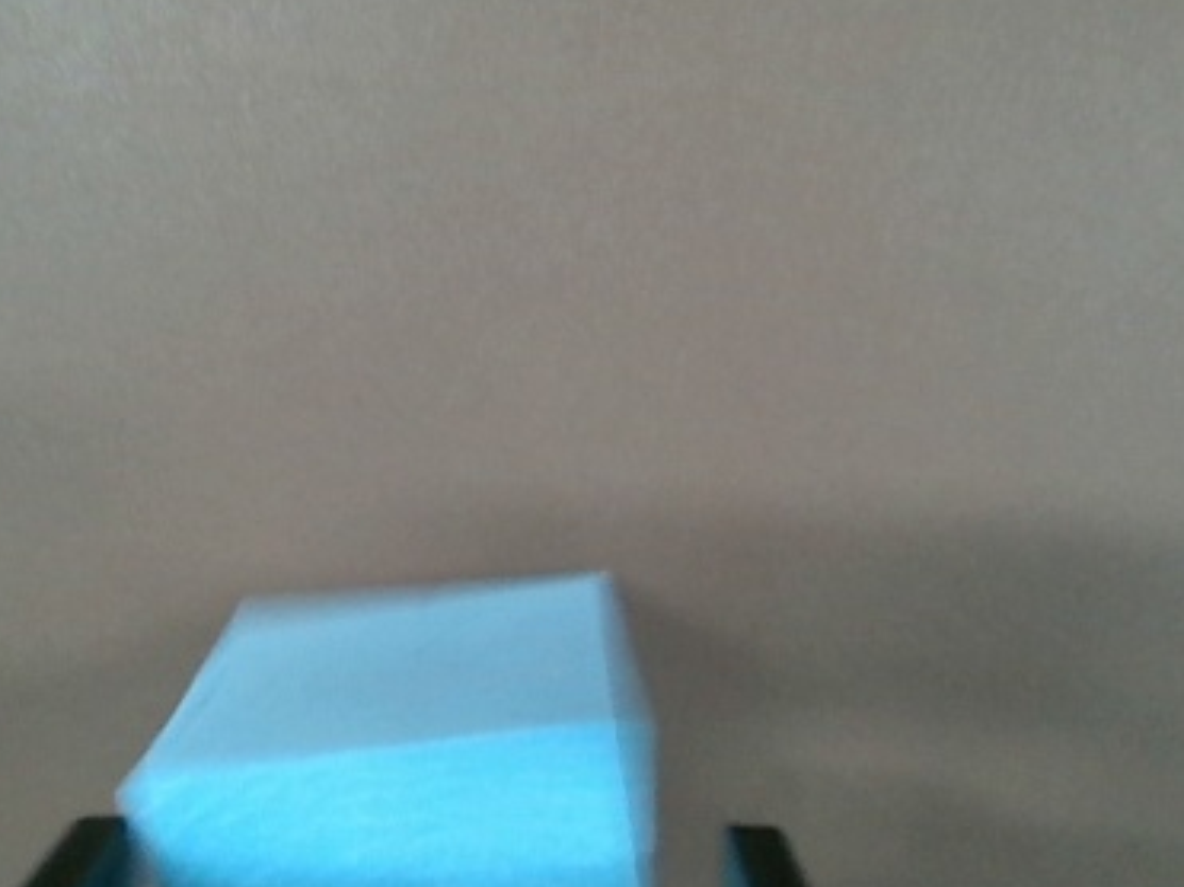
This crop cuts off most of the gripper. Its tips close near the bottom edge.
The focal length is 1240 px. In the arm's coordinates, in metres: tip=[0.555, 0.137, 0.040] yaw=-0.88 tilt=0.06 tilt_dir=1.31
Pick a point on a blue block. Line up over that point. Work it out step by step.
Blue block: pixel (387, 808)
Spot straight below the gripper: (437, 872)
Offset right in the image ≈ -0.002 m
Offset up in the image ≈ 0.020 m
Image right, in the arm's axes = (cos(yaw), sin(yaw)) = (cos(-0.88), sin(-0.88)) = (0.637, -0.771)
Image up, in the arm's axes = (-sin(yaw), cos(yaw)) = (0.771, 0.637)
Move = offset right × image right + offset up × image up = -0.002 × (0.637, -0.771) + 0.020 × (0.771, 0.637) = (0.014, 0.014) m
Target = tip + move = (0.555, 0.137) + (0.014, 0.014) = (0.569, 0.151) m
Distance to move = √(0.014² + 0.014²) = 0.01980 m
Lined up already (within 0.02 m)? 0.01980 < 0.02, so yes
